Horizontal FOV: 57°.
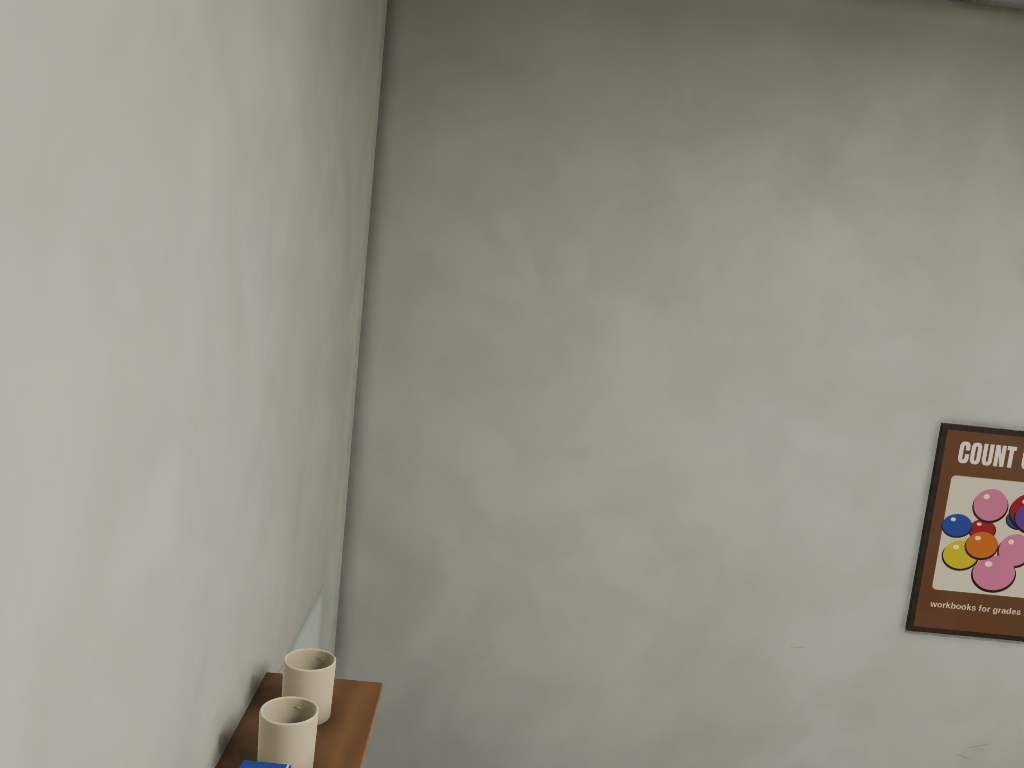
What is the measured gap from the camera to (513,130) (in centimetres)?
229.2

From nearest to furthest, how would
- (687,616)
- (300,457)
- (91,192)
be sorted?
(91,192) → (300,457) → (687,616)

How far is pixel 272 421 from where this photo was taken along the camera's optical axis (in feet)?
4.799

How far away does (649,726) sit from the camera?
8.287 feet

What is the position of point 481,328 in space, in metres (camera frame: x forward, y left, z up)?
(2.362, 0.076, 0.139)

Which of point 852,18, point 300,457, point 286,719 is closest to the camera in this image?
point 286,719

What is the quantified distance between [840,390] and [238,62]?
1.786 m

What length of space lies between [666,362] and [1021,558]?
1.071 meters

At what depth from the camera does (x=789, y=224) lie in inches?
91.93

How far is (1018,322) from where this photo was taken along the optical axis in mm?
2379

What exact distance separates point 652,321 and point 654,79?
0.586 m

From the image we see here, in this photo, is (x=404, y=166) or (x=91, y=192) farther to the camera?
(x=404, y=166)

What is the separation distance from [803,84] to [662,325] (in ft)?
2.204

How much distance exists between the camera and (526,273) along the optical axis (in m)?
2.343

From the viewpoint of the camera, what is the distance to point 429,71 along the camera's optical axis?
2.269m

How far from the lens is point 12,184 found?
2.026ft

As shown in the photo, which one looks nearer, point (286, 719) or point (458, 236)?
point (286, 719)

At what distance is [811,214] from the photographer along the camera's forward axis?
2.332 m

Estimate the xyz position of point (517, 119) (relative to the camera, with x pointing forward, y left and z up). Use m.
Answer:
(2.288, -0.013, 0.643)

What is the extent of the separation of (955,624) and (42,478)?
2405 millimetres

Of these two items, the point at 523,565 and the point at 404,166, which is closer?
the point at 404,166

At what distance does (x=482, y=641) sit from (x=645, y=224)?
1159 millimetres

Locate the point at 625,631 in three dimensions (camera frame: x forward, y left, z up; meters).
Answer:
(2.485, -0.300, -0.653)
